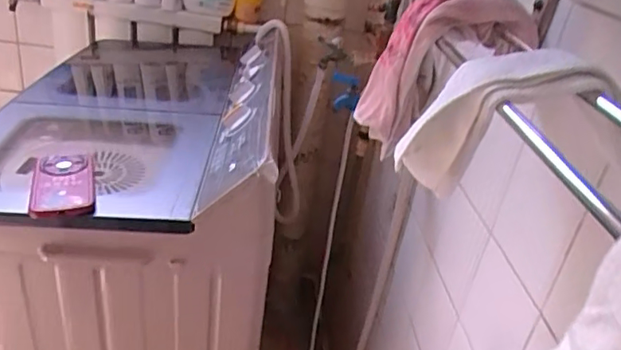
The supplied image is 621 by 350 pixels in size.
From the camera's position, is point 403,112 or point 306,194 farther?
point 306,194

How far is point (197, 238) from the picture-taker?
2.598 feet

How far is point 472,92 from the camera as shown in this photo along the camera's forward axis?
0.414 metres

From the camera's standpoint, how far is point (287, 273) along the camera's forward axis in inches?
75.54

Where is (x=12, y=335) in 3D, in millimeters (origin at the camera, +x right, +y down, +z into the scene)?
(-467, 251, 857)

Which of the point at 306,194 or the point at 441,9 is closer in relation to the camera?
the point at 441,9

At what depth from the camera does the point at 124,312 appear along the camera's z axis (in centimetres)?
85.9

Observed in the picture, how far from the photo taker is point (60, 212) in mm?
757

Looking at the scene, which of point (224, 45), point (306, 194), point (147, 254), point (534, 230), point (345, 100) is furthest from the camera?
point (306, 194)

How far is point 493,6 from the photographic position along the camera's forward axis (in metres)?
0.568

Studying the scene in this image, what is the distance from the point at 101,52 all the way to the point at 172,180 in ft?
3.355

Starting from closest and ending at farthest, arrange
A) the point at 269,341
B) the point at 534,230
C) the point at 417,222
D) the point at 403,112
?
1. the point at 403,112
2. the point at 534,230
3. the point at 417,222
4. the point at 269,341

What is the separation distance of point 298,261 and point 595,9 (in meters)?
1.470

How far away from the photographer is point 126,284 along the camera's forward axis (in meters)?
0.831

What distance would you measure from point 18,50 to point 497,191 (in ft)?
5.631

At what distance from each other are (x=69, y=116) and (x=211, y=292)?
20.32 inches

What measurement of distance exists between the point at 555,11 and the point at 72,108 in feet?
3.094

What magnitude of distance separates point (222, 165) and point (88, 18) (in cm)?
111.9

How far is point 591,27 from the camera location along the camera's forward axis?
1.827 ft

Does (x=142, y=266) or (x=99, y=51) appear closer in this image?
(x=142, y=266)

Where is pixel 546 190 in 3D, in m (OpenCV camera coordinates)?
(0.303, 0.020, 0.683)

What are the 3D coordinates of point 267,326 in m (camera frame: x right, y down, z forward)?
(-0.159, 0.558, 1.987)

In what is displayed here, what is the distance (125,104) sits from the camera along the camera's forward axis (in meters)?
1.170
